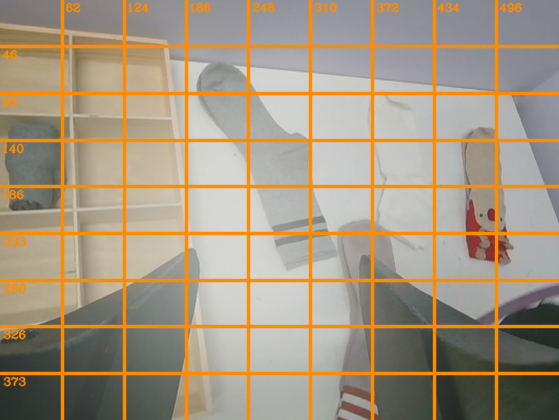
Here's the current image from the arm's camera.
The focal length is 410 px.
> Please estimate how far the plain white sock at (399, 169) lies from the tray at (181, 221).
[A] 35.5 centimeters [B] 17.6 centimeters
A
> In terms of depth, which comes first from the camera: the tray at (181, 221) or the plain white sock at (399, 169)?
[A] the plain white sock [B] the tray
B
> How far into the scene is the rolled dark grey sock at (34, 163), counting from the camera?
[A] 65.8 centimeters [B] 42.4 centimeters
B
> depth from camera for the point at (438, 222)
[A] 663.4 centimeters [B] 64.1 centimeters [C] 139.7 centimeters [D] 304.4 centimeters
B
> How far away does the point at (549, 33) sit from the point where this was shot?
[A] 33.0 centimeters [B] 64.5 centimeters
B
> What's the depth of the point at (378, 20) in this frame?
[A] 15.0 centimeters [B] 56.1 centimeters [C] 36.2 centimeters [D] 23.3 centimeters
B
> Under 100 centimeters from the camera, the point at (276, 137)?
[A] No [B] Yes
B
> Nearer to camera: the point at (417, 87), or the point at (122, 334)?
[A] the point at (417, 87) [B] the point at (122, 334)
B
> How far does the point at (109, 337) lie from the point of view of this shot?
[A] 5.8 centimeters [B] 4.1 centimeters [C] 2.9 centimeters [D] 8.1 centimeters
D
